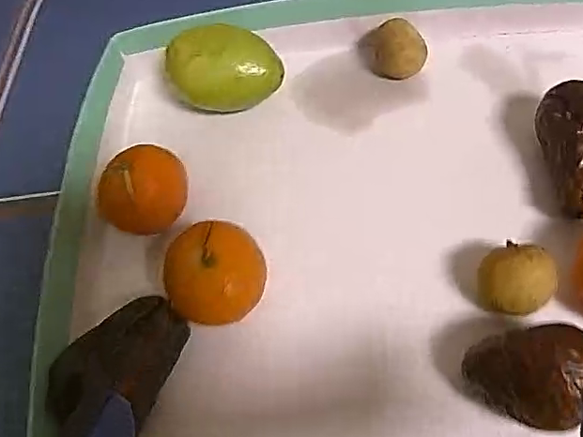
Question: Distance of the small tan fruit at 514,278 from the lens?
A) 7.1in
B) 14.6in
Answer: A)

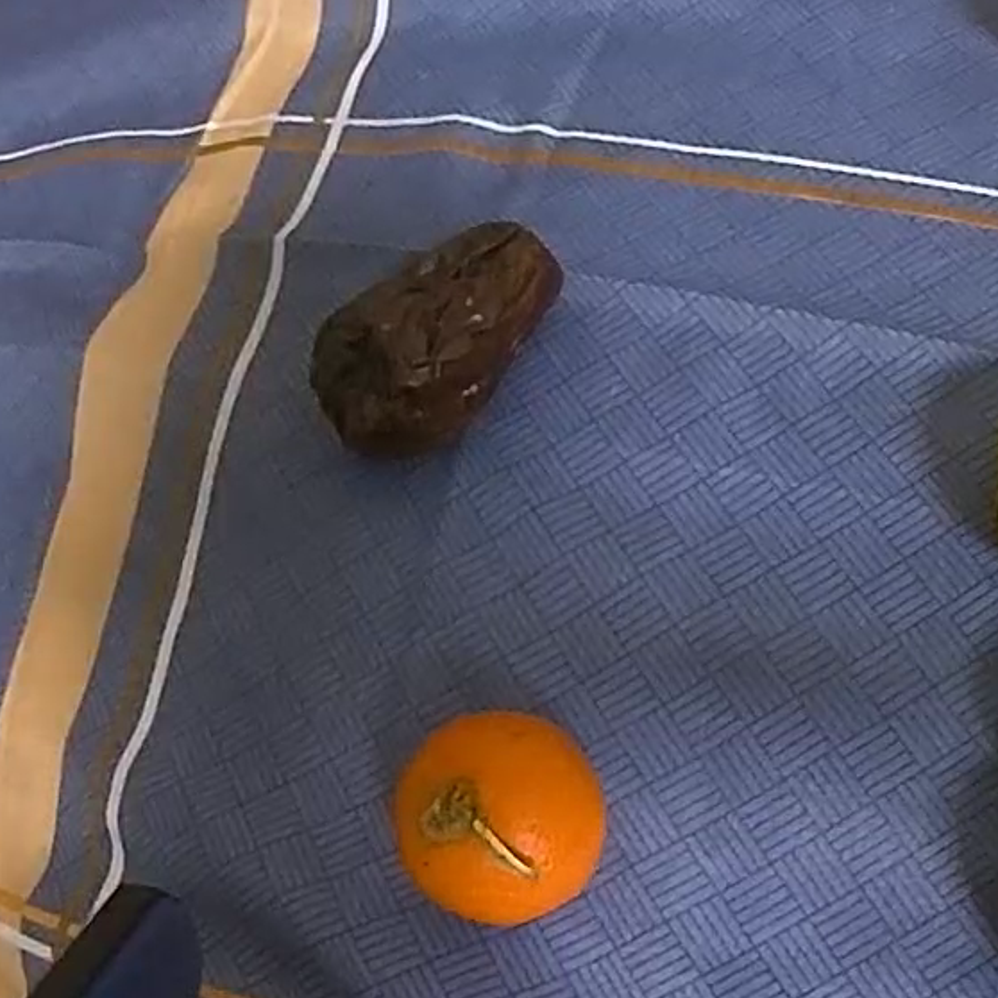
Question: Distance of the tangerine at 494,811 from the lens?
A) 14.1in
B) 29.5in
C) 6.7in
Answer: C)

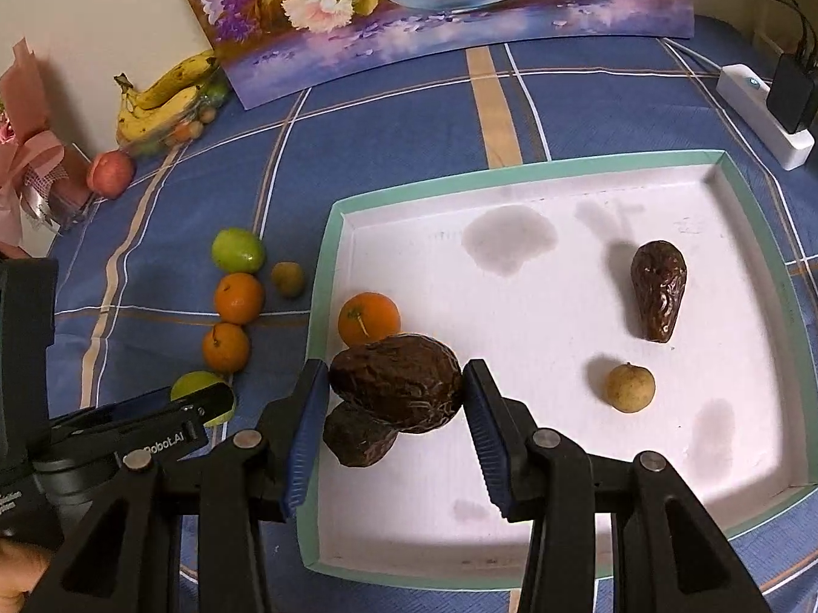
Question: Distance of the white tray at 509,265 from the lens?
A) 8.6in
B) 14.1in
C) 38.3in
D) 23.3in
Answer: A)

